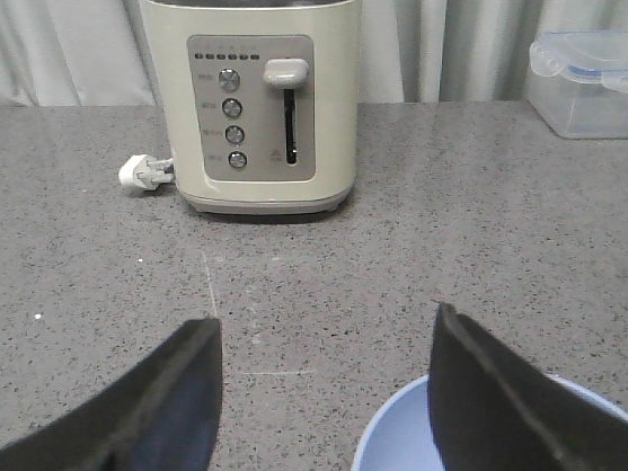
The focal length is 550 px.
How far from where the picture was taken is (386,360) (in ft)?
1.11

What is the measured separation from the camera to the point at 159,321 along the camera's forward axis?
367mm

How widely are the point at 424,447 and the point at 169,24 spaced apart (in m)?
0.29

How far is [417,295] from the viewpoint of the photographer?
38.2cm

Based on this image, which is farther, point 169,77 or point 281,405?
point 169,77

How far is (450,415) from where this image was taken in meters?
0.10

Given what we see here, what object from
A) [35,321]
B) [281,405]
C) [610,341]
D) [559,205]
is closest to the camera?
[281,405]

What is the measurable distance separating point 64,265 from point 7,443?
0.15 metres

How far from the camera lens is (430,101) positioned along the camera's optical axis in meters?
0.66

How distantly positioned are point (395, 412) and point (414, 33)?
490mm

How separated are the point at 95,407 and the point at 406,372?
0.27m

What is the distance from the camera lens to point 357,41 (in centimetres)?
38.6

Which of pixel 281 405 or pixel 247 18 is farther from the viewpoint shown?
pixel 247 18

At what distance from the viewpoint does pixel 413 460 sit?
0.26 meters

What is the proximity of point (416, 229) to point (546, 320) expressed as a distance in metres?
0.12

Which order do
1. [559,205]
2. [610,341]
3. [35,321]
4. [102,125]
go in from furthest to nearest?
[102,125], [559,205], [35,321], [610,341]

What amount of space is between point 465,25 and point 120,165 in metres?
0.41

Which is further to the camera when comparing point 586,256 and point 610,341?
point 586,256

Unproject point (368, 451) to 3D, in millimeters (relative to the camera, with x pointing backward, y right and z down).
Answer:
(-232, 22, 89)

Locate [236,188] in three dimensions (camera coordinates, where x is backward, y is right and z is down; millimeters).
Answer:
(-427, -60, -36)

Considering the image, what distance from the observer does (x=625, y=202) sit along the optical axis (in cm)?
47.2

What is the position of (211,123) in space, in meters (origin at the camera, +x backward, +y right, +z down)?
(-0.396, -0.073, -0.080)

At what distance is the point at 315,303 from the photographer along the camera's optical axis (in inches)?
14.88
